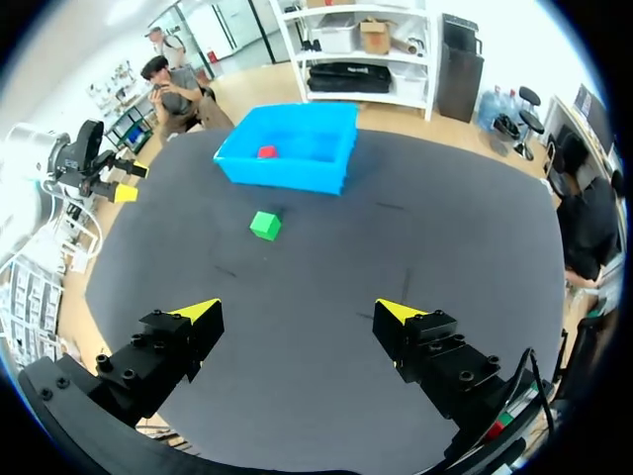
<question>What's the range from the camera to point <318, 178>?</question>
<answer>Approx. 300 millimeters.</answer>
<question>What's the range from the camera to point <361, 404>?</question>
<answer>Approx. 181 millimeters.</answer>
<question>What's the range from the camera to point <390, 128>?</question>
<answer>Approx. 1377 millimeters.</answer>
